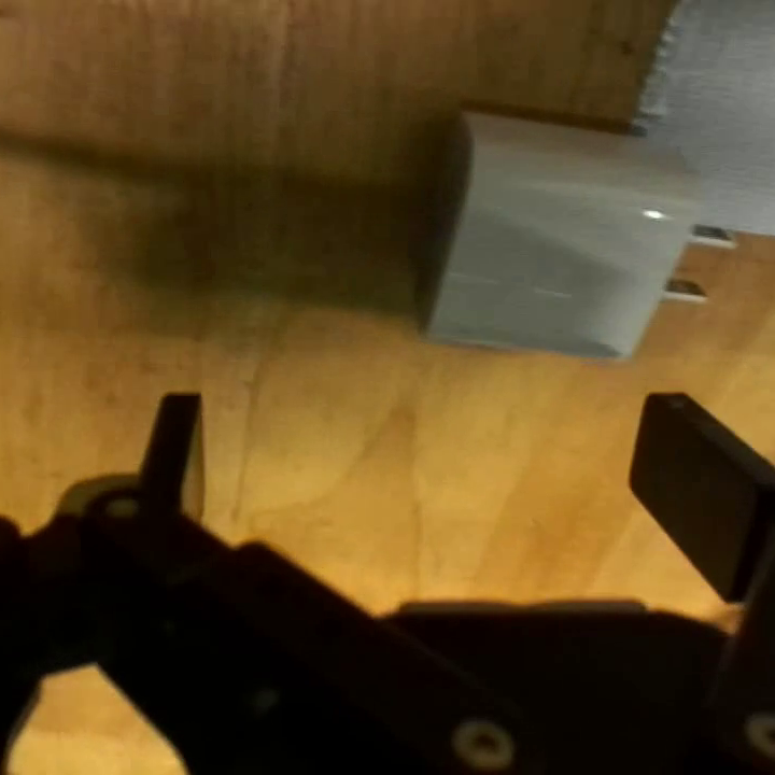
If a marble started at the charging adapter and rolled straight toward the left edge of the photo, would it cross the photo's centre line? yes
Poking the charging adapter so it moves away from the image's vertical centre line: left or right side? left
